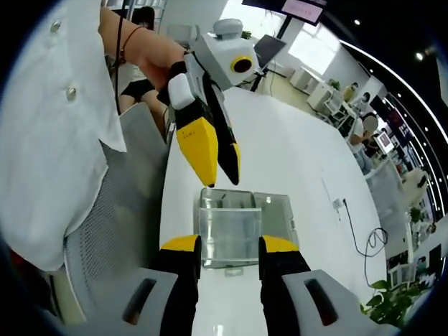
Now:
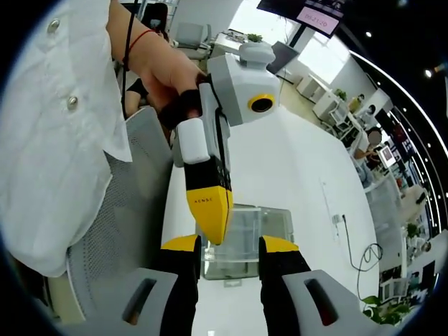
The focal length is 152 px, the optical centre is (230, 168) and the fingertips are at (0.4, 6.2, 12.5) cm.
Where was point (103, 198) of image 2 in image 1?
[99, 188]
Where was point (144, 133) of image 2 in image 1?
[138, 127]
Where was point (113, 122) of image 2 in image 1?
[107, 113]
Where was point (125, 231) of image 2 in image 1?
[123, 230]
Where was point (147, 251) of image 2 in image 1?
[147, 250]
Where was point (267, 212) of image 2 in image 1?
[265, 199]
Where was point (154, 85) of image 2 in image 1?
[150, 69]
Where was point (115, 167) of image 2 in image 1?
[111, 159]
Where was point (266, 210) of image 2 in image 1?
[265, 197]
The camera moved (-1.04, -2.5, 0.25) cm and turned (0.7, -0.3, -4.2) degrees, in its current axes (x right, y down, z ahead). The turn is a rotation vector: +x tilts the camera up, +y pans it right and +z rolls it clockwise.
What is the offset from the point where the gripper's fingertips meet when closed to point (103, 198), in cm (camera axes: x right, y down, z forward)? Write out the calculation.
Match in image 1: (99, 188)
Lens distortion: too large to triangulate
Depth ~ 15.5 cm
Right of the camera ~ -18.0 cm
Down from the camera ~ 4.2 cm
Offset = (right, down, depth) - fingertips = (-18.0, 4.2, 15.5) - (0.4, 6.2, 12.5) = (-18.4, -2.0, 3.0) cm
Would closing now pinch that exact spot? no
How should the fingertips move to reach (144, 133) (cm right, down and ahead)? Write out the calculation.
Match in image 1: (138, 127)
Lens distortion: too large to triangulate
Depth ~ 25.6 cm
Right of the camera ~ -16.7 cm
Down from the camera ~ -6.8 cm
Offset = (right, down, depth) - fingertips = (-16.7, -6.8, 25.6) - (0.4, 6.2, 12.5) = (-17.1, -13.0, 13.1) cm
Would closing now pinch that exact spot? no
